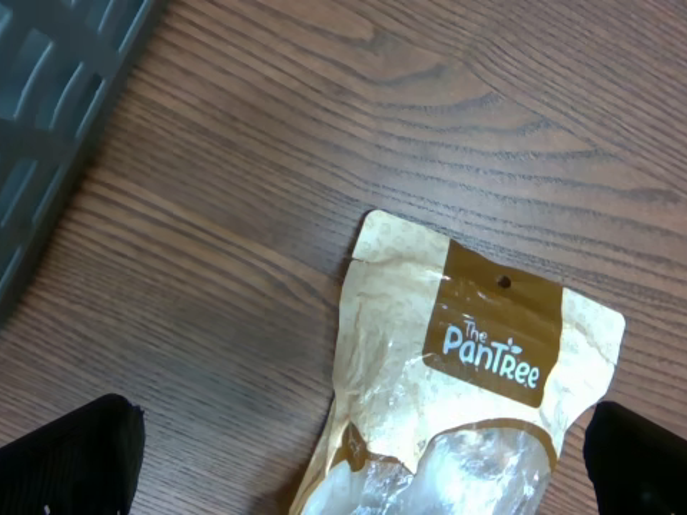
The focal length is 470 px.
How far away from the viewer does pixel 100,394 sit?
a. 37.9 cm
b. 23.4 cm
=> b.
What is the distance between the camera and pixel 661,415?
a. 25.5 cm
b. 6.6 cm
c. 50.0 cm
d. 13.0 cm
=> a.
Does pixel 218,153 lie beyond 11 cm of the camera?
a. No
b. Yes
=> b.
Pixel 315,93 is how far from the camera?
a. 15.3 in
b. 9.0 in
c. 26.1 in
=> b.
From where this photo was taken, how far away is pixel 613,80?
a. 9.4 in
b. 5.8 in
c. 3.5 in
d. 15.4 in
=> a.
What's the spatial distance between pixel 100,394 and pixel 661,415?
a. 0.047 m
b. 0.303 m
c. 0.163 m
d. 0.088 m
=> b.
